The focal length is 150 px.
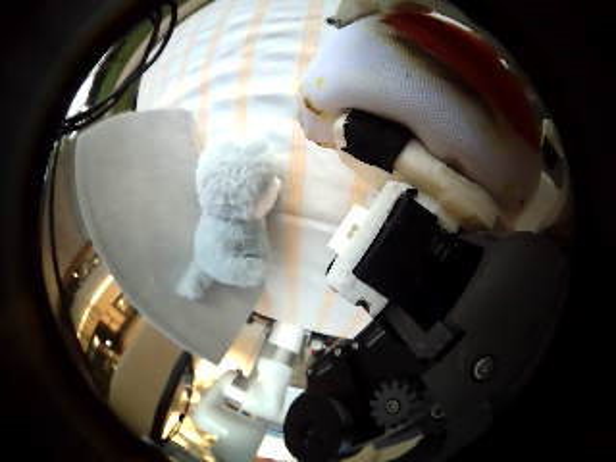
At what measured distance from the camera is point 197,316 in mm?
128

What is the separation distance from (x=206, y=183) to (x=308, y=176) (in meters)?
0.09

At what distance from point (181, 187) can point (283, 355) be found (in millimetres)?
416

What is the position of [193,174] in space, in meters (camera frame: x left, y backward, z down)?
(0.138, -0.145, -0.064)

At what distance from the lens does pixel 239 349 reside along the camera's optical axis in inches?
86.22

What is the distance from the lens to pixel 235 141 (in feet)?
0.28

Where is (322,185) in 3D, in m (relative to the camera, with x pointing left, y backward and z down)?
(-0.015, -0.141, -0.040)

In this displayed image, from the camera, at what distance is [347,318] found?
0.817 ft

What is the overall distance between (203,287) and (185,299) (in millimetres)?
30

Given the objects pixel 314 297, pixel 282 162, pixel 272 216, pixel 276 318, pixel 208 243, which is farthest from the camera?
pixel 276 318

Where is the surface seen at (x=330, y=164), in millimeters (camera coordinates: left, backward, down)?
(-21, -128, -57)

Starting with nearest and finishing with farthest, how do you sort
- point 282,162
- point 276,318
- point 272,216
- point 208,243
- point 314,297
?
1. point 208,243
2. point 282,162
3. point 272,216
4. point 314,297
5. point 276,318

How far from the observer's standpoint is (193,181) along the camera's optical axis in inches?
5.71

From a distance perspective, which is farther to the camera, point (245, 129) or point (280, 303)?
point (280, 303)

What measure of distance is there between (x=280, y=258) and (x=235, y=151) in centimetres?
15.9

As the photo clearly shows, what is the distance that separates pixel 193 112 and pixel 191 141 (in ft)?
0.14

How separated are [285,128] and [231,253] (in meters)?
0.12

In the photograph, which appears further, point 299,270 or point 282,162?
point 299,270

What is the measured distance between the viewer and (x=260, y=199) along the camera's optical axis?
0.328ft

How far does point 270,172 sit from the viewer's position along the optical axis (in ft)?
0.31

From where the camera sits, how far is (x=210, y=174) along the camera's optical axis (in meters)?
0.09

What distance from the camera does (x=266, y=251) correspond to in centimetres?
14.3

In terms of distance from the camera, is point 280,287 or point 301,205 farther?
point 280,287
